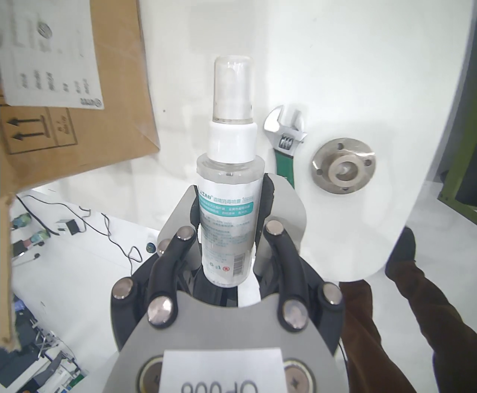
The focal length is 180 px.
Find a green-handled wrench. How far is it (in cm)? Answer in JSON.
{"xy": [285, 135], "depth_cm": 17.7}
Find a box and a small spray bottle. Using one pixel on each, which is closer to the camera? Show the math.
Box: at (76, 141), depth ≈ 14.9 cm
Small spray bottle: at (231, 171), depth ≈ 9.2 cm
Depths: 9.2 < 14.9
Closer: small spray bottle
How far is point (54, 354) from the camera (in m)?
2.935
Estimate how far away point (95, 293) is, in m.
1.804
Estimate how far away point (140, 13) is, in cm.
19.3
